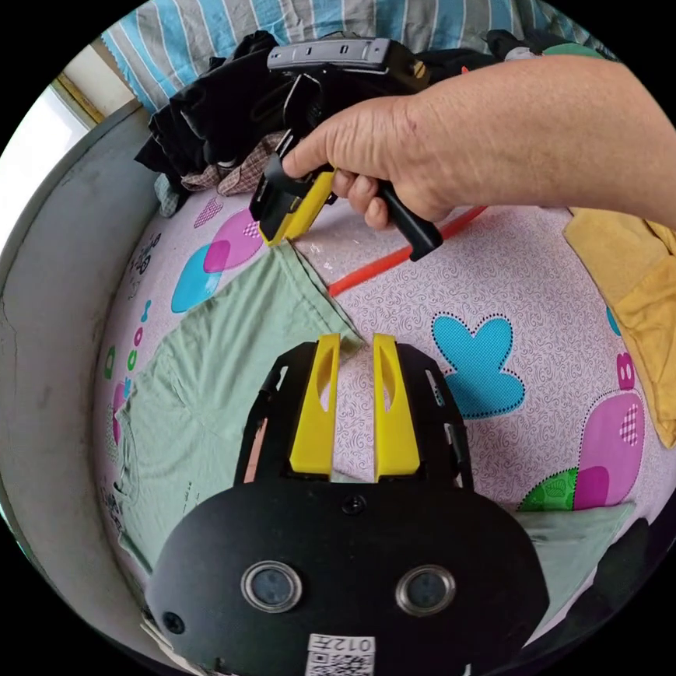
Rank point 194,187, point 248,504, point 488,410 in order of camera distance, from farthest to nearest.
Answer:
point 194,187, point 488,410, point 248,504

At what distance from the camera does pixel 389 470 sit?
60 mm

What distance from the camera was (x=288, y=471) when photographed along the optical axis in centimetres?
6.2

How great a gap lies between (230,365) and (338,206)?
0.243 meters

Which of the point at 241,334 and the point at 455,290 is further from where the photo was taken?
the point at 241,334

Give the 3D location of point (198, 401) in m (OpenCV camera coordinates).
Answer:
(-0.175, 0.079, 0.236)

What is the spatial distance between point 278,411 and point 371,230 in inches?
8.99

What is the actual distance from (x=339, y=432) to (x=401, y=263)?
0.580ft

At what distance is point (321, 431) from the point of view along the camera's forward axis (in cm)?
7.3

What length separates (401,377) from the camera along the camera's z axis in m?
0.092

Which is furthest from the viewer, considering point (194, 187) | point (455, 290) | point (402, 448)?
point (194, 187)

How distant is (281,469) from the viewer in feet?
0.199

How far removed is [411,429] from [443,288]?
16.5 centimetres

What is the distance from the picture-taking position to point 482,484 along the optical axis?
0.135m

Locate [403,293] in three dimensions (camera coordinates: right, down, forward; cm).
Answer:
(6.3, -4.3, 20.5)

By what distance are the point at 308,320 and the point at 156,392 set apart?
282mm

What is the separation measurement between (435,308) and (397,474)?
16.6 centimetres

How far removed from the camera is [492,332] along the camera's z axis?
0.557 feet

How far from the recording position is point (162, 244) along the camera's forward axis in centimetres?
43.4

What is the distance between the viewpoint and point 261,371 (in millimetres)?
223

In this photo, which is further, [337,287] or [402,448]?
[337,287]

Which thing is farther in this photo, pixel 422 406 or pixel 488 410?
pixel 488 410

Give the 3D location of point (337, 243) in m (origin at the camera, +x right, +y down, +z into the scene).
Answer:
(-0.001, -0.112, 0.246)
